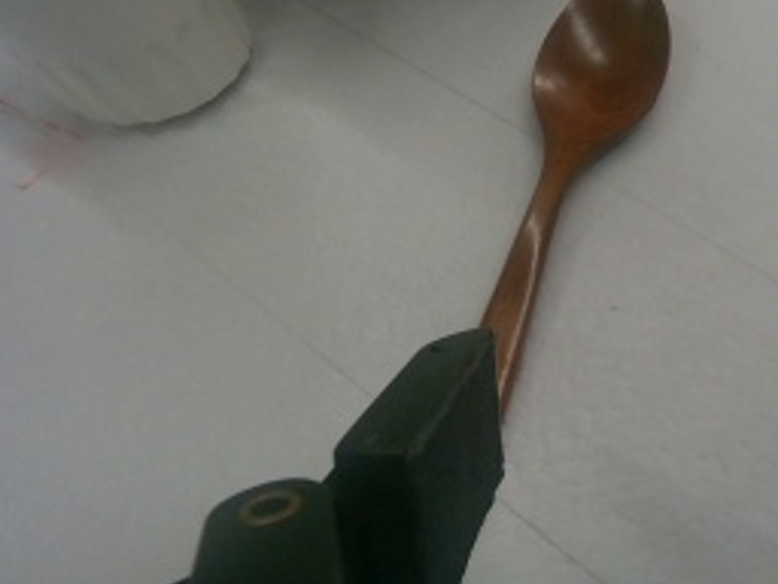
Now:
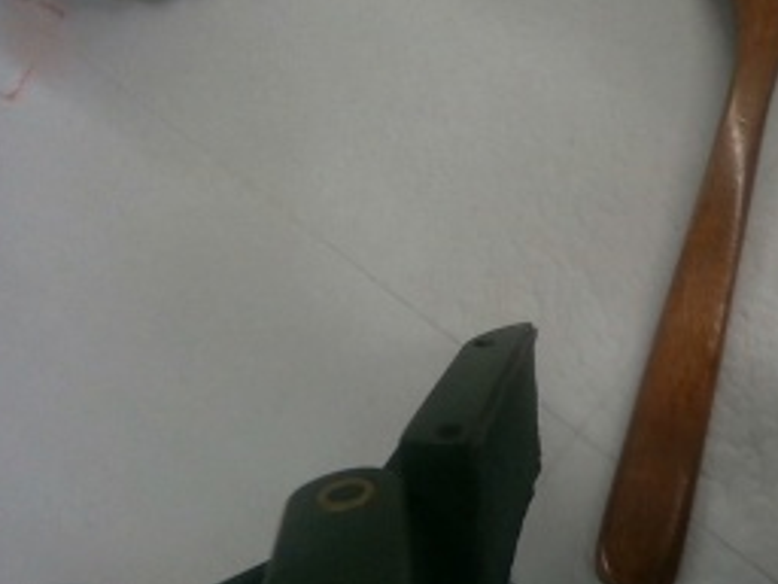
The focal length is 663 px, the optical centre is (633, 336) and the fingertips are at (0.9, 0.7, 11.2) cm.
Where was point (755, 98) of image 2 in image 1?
[551, 194]
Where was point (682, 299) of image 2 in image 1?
[491, 325]
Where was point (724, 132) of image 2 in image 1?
[529, 213]
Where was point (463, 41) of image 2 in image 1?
[364, 162]
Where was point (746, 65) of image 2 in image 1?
[548, 174]
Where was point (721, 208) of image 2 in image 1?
[523, 260]
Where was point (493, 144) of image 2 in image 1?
[375, 227]
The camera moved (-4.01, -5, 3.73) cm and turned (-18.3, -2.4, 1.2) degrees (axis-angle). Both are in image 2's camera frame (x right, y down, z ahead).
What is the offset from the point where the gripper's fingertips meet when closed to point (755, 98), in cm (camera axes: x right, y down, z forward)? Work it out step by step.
Same point in image 1: (551, 194)
Lens distortion: small
Without the rotation = (551, 194) rotated by (18.3, 2.4, -1.2) degrees = (565, -50)
Shift in x = 565 − 755 = -190 px
Pixels from centre = 565 − 633 = -68 px
Depth = (focal length × move right − pixels from centre × move ahead) / shift = (663 × (-4.01) − (-68) × 3.73) / (-190) = (-2658.63 − (-253.64)) / (-190) = -2404.99 / (-190) = 12.7 cm
Right of the camera = (x − centre x) × depth / focal length = (755 − 633) × 12.7 / 663 = 2.3 cm
Down from the camera = (y − centre y) × depth / focal length = (98 − 336) × 12.7 / 663 = -4.6 cm
Offset = (right, down, depth) − fingertips = (2.3, -4.6, 12.7) − (0.9, 0.7, 11.2) = (1.4, -5.3, 1.5) cm
Between the fingers? no
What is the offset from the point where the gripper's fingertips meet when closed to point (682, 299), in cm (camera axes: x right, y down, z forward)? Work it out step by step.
Same point in image 1: (491, 325)
Lens distortion: small
Without the rotation = (491, 325) rotated by (18.3, 2.4, -1.2) degrees = (510, 108)
Shift in y = 108 − 299 = -191 px
Pixels from centre = 108 − 336 = -228 px
Depth = (focal length × move down − pixels from centre × move ahead) / shift = (663 × (-5) − (-228) × 3.73) / (-191) = (-3315 − (-850.44)) / (-191) = -2464.56 / (-191) = 12.9 cm
Right of the camera = (x − centre x) × depth / focal length = (682 − 633) × 12.9 / 663 = 1.0 cm
Down from the camera = (y − centre y) × depth / focal length = (299 − 336) × 12.9 / 663 = -0.7 cm
Offset = (right, down, depth) − fingertips = (1.0, -0.7, 12.9) − (0.9, 0.7, 11.2) = (0.1, -1.4, 1.7) cm
Between the fingers? no
